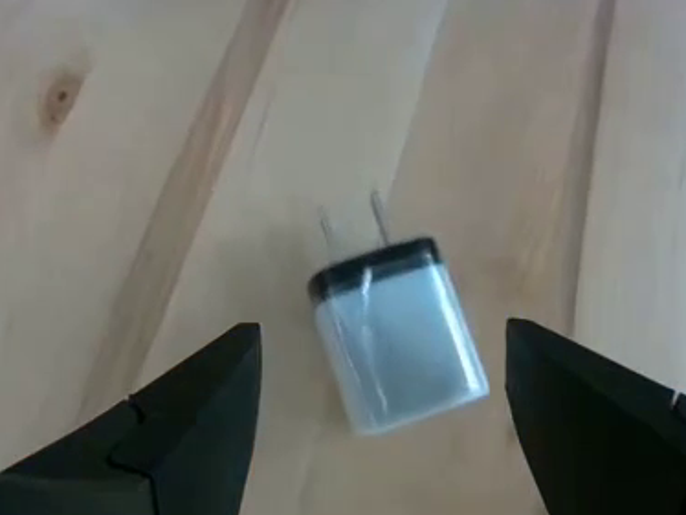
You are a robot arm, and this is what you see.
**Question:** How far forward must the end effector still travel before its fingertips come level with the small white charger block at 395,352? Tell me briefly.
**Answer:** 0.010 m forward.

